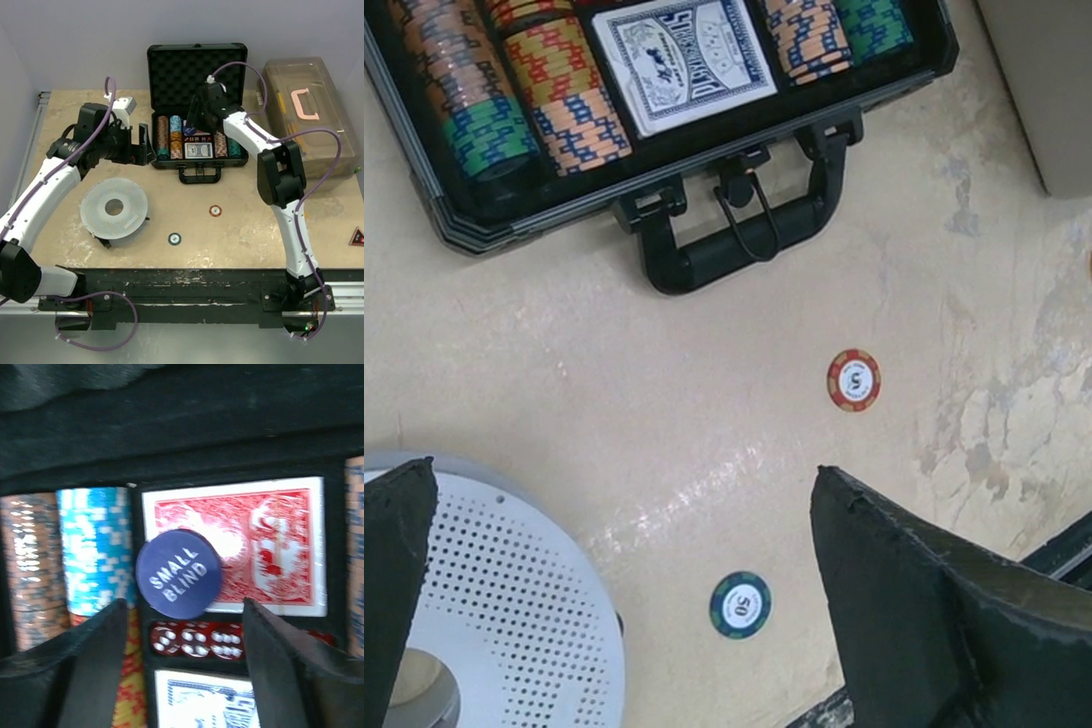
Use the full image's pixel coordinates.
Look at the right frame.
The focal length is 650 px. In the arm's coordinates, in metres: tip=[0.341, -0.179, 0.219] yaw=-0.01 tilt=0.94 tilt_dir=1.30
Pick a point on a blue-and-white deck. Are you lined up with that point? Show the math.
Blue-and-white deck: at (684, 61)
Going straight down, the gripper lands at: (509, 433)
Error right in the picture ≈ 0.083 m
Error up in the picture ≈ 0.199 m
Picture right, in the arm's axes = (cos(yaw), sin(yaw)) = (cos(-0.01), sin(-0.01)) = (1.000, -0.010)
Picture up, in the arm's axes = (-sin(yaw), cos(yaw)) = (0.010, 1.000)
Move = error right · picture right + error up · picture up = 0.083 · (1.000, -0.010) + 0.199 · (0.010, 1.000) = (0.085, 0.198) m
Goal = tip + move = (0.341, -0.179) + (0.085, 0.198) = (0.426, 0.019) m
Length of the move = √(0.085² + 0.198²) = 0.215 m
Lined up (within 0.02 m)? 0.215 ≥ 0.02, so no
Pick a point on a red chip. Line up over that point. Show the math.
Red chip: at (854, 381)
Going straight down, the gripper lands at: (509, 433)
Error right in the picture ≈ 0.216 m
Error up in the picture ≈ 0.030 m
Picture right, in the arm's axes = (cos(yaw), sin(yaw)) = (cos(-0.01), sin(-0.01)) = (1.000, -0.010)
Picture up, in the arm's axes = (-sin(yaw), cos(yaw)) = (0.010, 1.000)
Move = error right · picture right + error up · picture up = 0.216 · (1.000, -0.010) + 0.030 · (0.010, 1.000) = (0.216, 0.028) m
Goal = tip + move = (0.341, -0.179) + (0.216, 0.028) = (0.557, -0.151) m
Length of the move = √(0.216² + 0.028²) = 0.218 m
Already lined up (within 0.02 m)? 0.218 ≥ 0.02, so no
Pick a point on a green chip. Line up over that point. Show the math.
Green chip: at (739, 604)
Going straight down, the gripper lands at: (509, 433)
Error right in the picture ≈ 0.136 m
Error up in the picture ≈ -0.104 m
Picture right, in the arm's axes = (cos(yaw), sin(yaw)) = (cos(-0.01), sin(-0.01)) = (1.000, -0.010)
Picture up, in the arm's axes = (-sin(yaw), cos(yaw)) = (0.010, 1.000)
Move = error right · picture right + error up · picture up = 0.136 · (1.000, -0.010) + (-0.104) · (0.010, 1.000) = (0.135, -0.105) m
Goal = tip + move = (0.341, -0.179) + (0.135, -0.105) = (0.476, -0.284) m
Length of the move = √(0.135² + (-0.105)²) = 0.171 m
Already lined up (within 0.02 m)? 0.171 ≥ 0.02, so no
